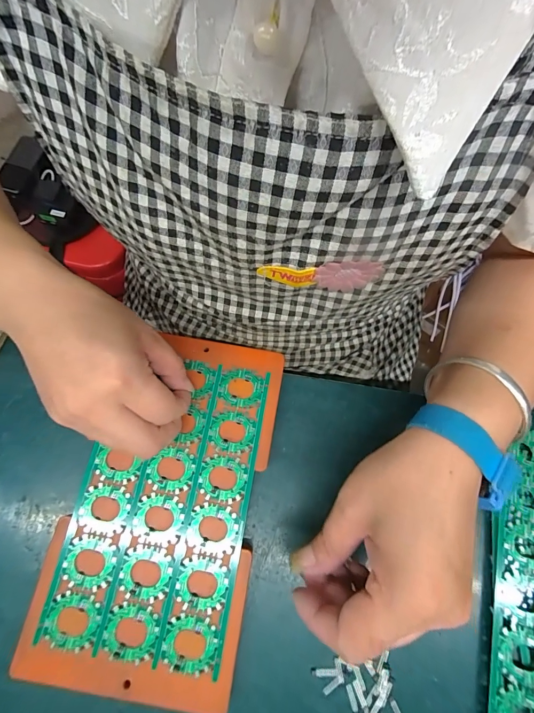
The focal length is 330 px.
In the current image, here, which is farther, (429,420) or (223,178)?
(429,420)

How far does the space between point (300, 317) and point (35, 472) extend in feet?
0.78

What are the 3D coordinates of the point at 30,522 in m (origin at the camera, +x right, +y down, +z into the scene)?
(-0.177, 0.124, 0.246)

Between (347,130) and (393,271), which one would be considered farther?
(393,271)

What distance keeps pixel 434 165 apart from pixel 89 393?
0.620 ft

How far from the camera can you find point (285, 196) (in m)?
0.14

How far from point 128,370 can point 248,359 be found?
0.351 ft

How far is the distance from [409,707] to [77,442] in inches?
11.82

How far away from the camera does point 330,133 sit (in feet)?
0.40

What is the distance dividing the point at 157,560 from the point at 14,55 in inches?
11.47

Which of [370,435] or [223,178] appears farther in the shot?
[370,435]

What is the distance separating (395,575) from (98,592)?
0.635 ft

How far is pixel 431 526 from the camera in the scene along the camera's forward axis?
0.517ft

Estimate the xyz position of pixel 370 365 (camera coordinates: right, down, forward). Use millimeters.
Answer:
(109, 10, 348)

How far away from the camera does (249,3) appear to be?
0.13m

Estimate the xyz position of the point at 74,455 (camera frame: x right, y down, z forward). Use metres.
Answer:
(-0.152, 0.078, 0.261)

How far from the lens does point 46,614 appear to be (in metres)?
0.22

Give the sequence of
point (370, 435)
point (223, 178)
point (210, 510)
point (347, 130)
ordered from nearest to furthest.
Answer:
1. point (347, 130)
2. point (223, 178)
3. point (210, 510)
4. point (370, 435)

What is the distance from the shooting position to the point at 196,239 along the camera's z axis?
0.19m

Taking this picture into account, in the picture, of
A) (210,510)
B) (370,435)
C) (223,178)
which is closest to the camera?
(223,178)

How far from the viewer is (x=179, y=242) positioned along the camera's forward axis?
196 mm

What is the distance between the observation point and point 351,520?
0.590 ft

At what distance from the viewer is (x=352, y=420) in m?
0.27
